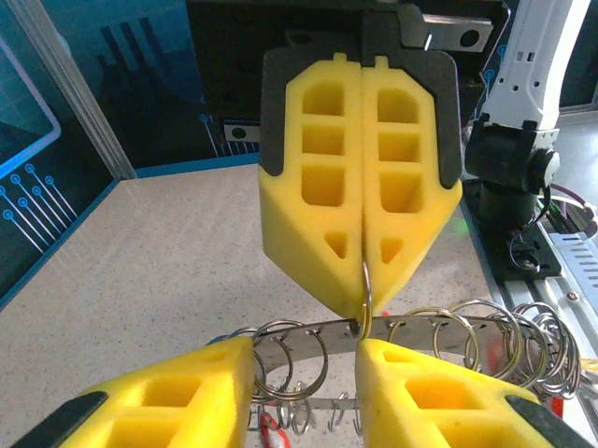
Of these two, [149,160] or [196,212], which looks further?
[149,160]

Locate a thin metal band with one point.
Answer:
(308, 329)

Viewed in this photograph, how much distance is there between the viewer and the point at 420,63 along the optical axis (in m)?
0.095

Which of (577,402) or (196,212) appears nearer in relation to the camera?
(577,402)

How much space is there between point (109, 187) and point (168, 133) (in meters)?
0.191

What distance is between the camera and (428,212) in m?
0.085

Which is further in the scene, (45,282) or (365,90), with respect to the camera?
(45,282)

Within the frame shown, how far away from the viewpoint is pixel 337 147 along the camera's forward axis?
0.092m

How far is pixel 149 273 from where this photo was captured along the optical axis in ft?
1.832

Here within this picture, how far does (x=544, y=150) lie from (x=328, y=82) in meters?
0.377

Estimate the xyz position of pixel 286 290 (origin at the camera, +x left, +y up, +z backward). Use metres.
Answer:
(0.016, -0.087, -0.471)

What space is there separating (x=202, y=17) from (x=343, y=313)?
0.302 ft

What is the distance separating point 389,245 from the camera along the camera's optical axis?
0.084 meters

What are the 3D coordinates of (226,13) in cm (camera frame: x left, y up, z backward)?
(2.1, 6.1, -10.4)

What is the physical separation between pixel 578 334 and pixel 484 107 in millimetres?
245

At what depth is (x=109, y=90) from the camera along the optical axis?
77.3 centimetres

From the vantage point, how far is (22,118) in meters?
0.669

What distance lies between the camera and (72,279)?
0.588 metres
